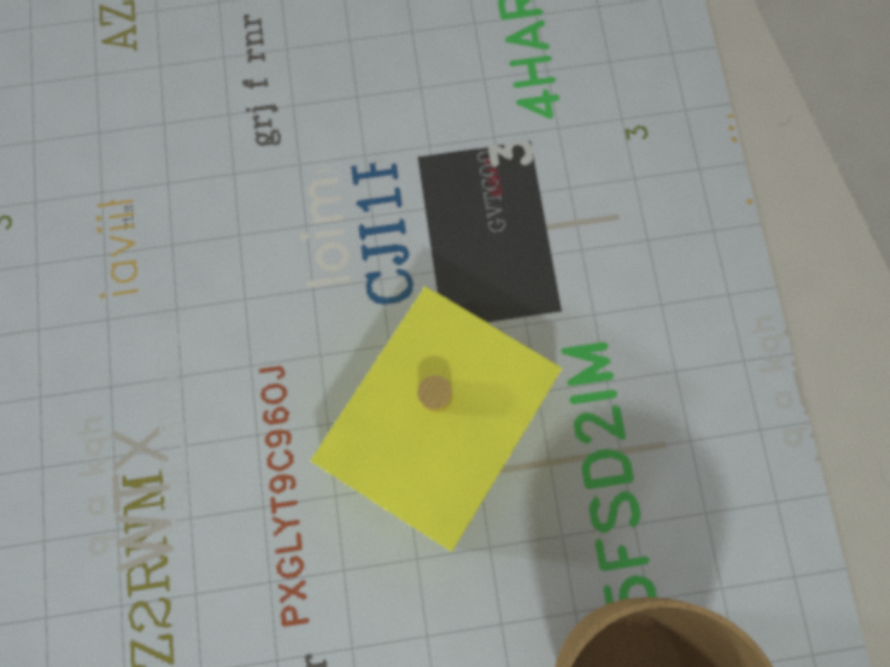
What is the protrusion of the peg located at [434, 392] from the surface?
approx. 0.5 inches
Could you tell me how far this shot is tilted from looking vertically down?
approx. 13 degrees
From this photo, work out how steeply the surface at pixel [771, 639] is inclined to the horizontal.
approx. 0 degrees
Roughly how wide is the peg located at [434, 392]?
approx. 0.6 inches
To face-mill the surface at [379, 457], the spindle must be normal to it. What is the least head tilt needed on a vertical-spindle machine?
approx. 0 degrees
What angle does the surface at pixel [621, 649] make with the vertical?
approx. 90 degrees
